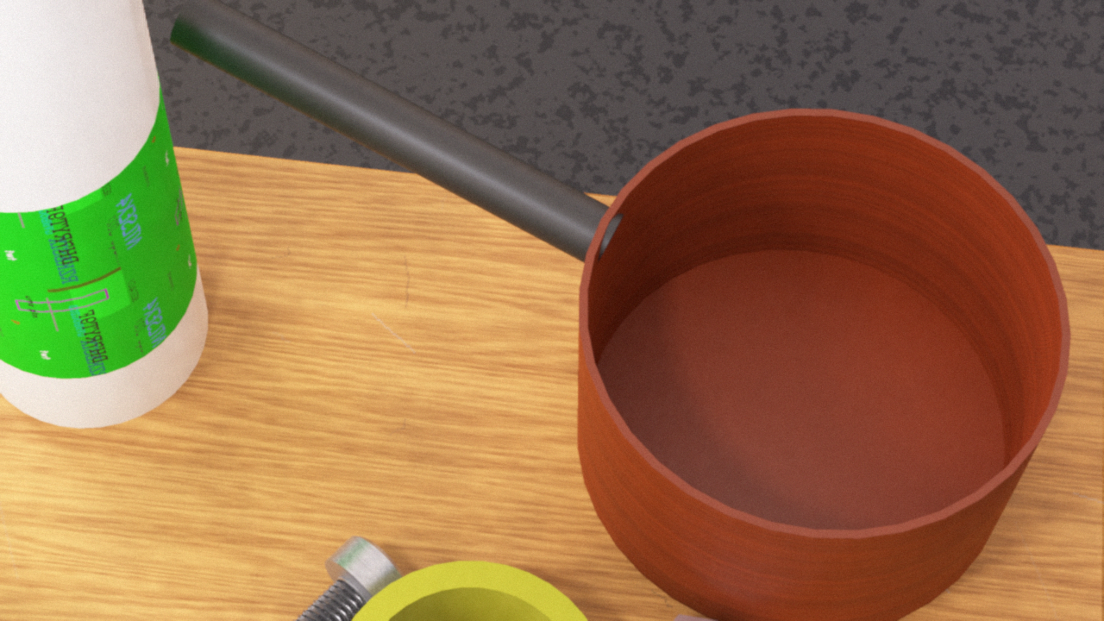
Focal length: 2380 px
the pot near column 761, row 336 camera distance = 919 mm
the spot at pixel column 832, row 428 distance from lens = 901 mm
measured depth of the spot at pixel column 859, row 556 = 794 mm
